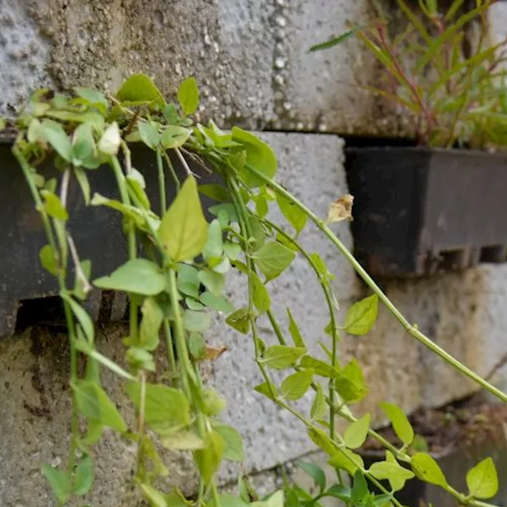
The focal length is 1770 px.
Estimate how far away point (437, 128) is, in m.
1.587
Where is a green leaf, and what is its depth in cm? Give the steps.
Position in the image: (184, 224)
Endpoints: (178, 261), (190, 174)
Size in the image = sqrt((190 - 178)**2 + (261 - 174)**2) = 88 px
True size ~ 5.2 cm
Distance = focal length * true size / size in the image = 1770 * 5.2 / 88 = 104.6 cm
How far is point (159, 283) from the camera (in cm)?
105.9
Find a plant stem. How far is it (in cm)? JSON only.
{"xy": [402, 317], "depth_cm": 116.6}
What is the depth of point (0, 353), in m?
1.181
